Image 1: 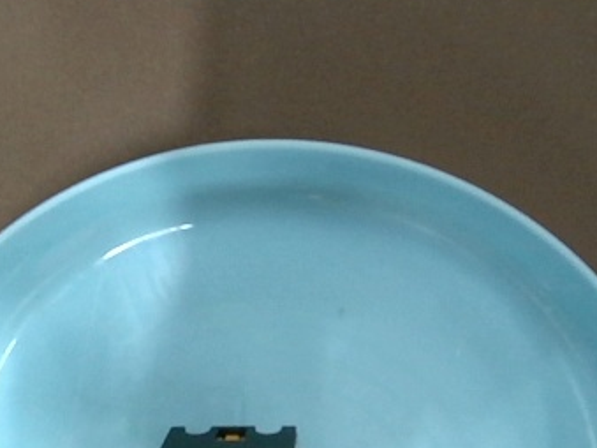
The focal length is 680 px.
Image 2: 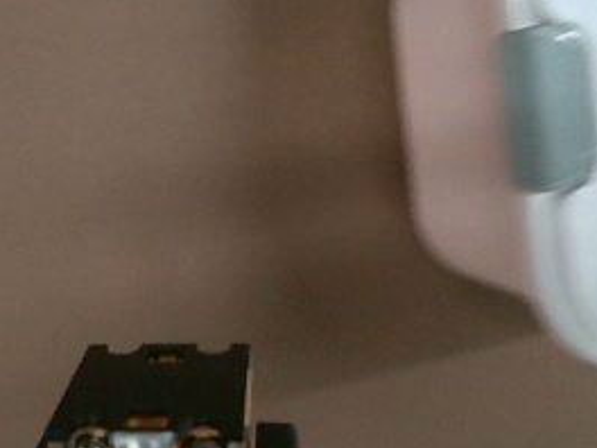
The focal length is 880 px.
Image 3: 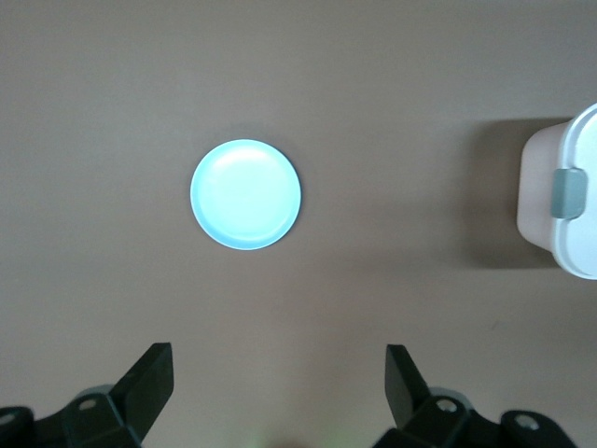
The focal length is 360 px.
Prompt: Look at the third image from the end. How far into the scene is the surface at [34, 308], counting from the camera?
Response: That's 5.9 inches.

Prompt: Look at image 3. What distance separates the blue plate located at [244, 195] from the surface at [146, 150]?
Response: I'd say 7.3 inches.

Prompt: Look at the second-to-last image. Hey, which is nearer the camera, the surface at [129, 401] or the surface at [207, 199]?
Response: The surface at [129, 401], by the look of it.

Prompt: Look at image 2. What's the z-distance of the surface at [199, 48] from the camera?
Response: Close to 17.5 inches.

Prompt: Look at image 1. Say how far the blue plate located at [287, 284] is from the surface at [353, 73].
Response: Close to 1.9 inches.

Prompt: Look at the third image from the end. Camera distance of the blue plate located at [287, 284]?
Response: The blue plate located at [287, 284] sits about 6.0 inches away.

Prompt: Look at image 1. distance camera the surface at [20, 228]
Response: That's 5.5 inches.

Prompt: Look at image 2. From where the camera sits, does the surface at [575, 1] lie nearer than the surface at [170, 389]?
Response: No.

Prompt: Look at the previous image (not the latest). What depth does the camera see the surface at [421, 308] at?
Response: The surface at [421, 308] sits about 20.2 inches away.

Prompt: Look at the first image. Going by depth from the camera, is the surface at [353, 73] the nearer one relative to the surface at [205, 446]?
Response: No.

